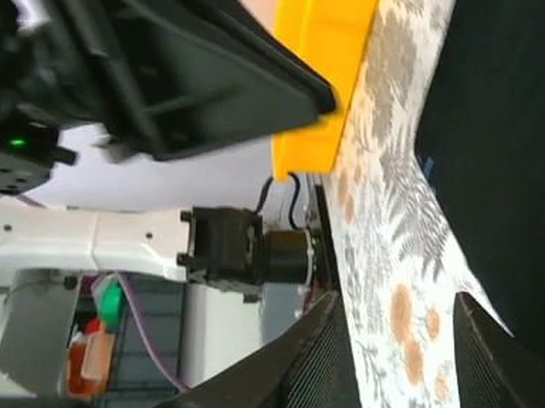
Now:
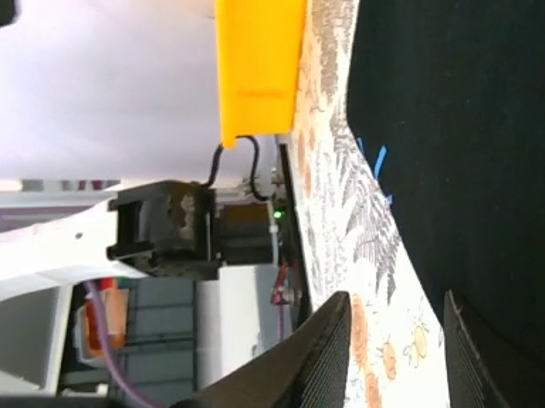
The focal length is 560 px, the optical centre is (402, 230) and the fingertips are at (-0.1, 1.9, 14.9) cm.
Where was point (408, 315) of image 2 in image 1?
[454, 284]
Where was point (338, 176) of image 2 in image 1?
[386, 198]
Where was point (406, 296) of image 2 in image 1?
[452, 270]
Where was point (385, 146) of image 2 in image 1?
[432, 158]
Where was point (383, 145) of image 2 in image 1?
[431, 158]
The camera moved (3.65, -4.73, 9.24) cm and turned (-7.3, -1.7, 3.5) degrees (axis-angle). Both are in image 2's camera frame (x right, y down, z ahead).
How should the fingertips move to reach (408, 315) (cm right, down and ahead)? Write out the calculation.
Same point in image 1: (454, 284)
Lens distortion: small
Corrected for the turn = (454, 284) rotated by (7.3, 1.7, -3.5) degrees = (472, 209)
Parallax in y = 209 - 315 = -106 px
Pixels from centre = 209 - 230 = -21 px
Depth = (focal length * move down - pixels from centre * move ahead) / parallax = (560 * (-4.73) - (-21) * 9.24) / (-106) = (-2648.8 - (-194.04)) / (-106) = -2454.76 / (-106) = 23.2 cm
Right of the camera = (x - centre x) * depth / focal length = (408 - 402) * 23.2 / 560 = 0.2 cm
Down from the camera = (y - centre y) * depth / focal length = (315 - 230) * 23.2 / 560 = 3.5 cm
From the fingertips = (right, down, depth) - fingertips = (0.2, 3.5, 23.2) - (-0.1, 1.9, 14.9) = (0.3, 1.6, 8.3) cm
Between the fingers? no
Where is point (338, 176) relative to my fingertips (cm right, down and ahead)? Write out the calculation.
Same point in image 1: (386, 198)
Lens distortion: small
Corrected for the turn = (386, 198) rotated by (7.3, 1.7, -3.5) degrees = (398, 126)
Parallax in x = 398 - 338 = 60 px
Pixels from centre = 398 - 402 = -4 px
Depth = (focal length * move right - pixels from centre * move ahead) / parallax = (560 * 3.65 - (-4) * 9.24) / 60 = (2044 - (-36.96)) / 60 = 2080.96 / 60 = 34.7 cm
Right of the camera = (x - centre x) * depth / focal length = (338 - 402) * 34.7 / 560 = -4.0 cm
Down from the camera = (y - centre y) * depth / focal length = (176 - 230) * 34.7 / 560 = -3.3 cm
From the fingertips = (right, down, depth) - fingertips = (-4.0, -3.3, 34.7) - (-0.1, 1.9, 14.9) = (-3.9, -5.2, 19.8) cm
Between the fingers? no
